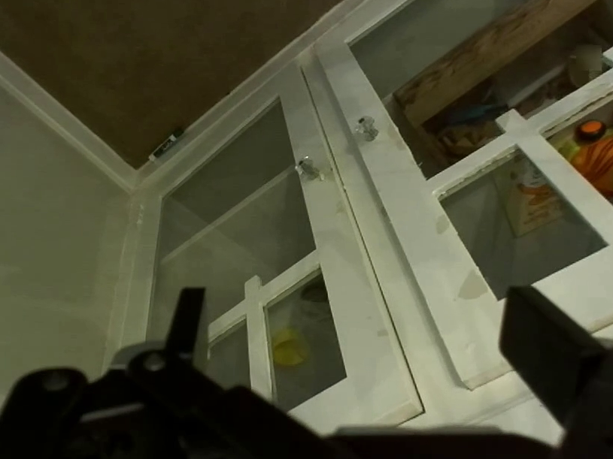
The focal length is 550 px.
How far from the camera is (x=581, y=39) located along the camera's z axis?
31.39 inches

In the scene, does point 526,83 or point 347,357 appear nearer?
point 347,357

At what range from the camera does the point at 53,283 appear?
93.9 centimetres

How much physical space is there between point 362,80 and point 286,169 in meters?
0.21

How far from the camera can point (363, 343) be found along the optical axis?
58.3cm

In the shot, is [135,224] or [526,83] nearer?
[526,83]

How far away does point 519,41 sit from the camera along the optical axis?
76.8 centimetres

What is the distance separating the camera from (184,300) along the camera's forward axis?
141 mm

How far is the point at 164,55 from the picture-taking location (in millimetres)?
1200

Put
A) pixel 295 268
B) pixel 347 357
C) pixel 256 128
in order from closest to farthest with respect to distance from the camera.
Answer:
pixel 347 357 → pixel 295 268 → pixel 256 128

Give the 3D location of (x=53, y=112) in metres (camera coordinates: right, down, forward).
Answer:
(-0.590, -0.274, 1.239)

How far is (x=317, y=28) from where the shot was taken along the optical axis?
116.7 centimetres

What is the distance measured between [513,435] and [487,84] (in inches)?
31.19

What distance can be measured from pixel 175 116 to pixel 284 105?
1.198ft

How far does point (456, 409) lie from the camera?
0.49 m

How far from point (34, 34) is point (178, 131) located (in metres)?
0.38

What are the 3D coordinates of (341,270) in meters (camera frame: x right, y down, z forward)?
(0.041, 0.050, 0.673)

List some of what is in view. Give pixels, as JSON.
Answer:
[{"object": "small clear knob", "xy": [306, 169]}]
